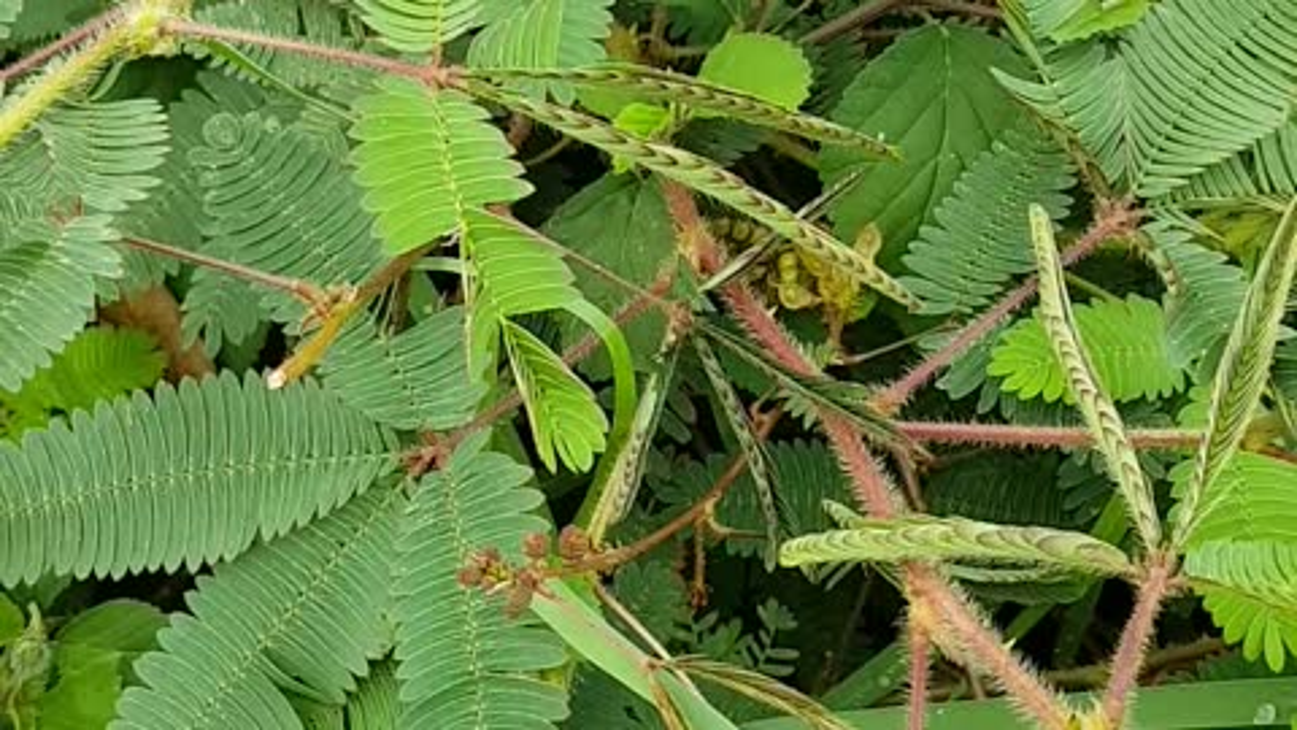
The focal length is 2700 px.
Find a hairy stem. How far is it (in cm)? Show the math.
Position in the image: (874, 488)
Edges: (663, 190), (1041, 725)
Apparent size = sqrt((1041 - 663)**2 + (725 - 190)**2) = 655 px
Physical size ~ 8.5 cm
Depth = focal length * physical size / apparent size = 2700 * 8.5 / 655 = 35.0 cm
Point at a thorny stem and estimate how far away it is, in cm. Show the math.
Position in the image: (1038, 436)
Edges: (898, 431), (1201, 439)
Apparent size = sqrt((1201 - 898)**2 + (439 - 431)**2) = 303 px
Physical size ~ 4.3 cm
Depth = focal length * physical size / apparent size = 2700 * 4.3 / 303 = 38.3 cm
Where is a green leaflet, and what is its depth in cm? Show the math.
Position in the image: (709, 187)
Edges: (471, 85), (914, 301)
Apparent size = sqrt((914 - 471)**2 + (301 - 85)**2) = 493 px
Physical size ~ 6.4 cm
Depth = focal length * physical size / apparent size = 2700 * 6.4 / 493 = 35.1 cm
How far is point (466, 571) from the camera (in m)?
0.355
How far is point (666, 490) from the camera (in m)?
0.424
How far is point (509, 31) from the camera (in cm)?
37.0
